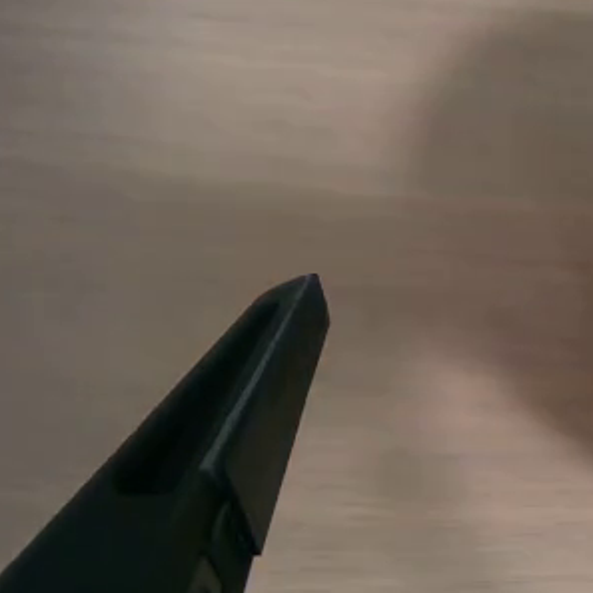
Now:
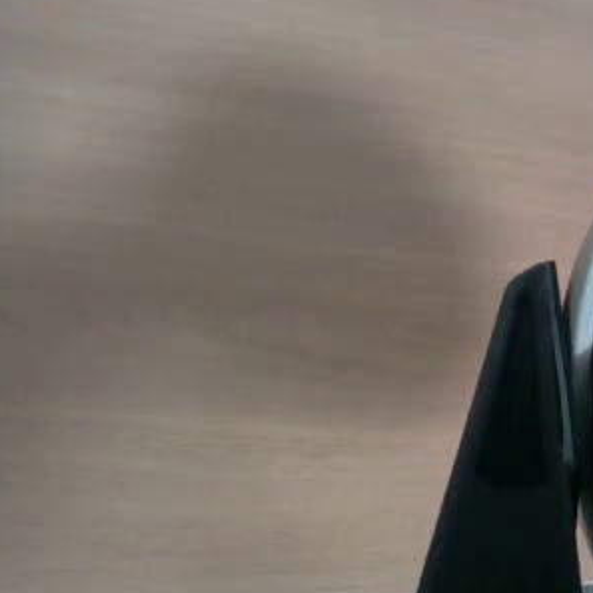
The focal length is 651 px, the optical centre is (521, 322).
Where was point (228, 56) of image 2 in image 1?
out of view
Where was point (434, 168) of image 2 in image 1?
[512, 51]
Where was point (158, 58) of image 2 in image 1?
out of view
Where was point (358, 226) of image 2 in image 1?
[382, 163]
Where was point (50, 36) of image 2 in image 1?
out of view
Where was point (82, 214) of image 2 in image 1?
out of view
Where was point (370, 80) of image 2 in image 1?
out of view
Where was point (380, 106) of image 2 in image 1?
out of view
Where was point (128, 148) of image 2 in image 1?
out of view
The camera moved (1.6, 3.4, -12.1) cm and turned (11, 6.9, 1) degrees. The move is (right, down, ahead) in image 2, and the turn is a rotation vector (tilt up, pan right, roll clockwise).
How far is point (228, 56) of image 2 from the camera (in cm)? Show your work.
In image 1: out of view, so can't triangulate
Depth by eye ≈ 30.3 cm
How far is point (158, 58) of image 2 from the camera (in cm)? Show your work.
In image 1: out of view, so can't triangulate
Depth by eye ≈ 28.9 cm
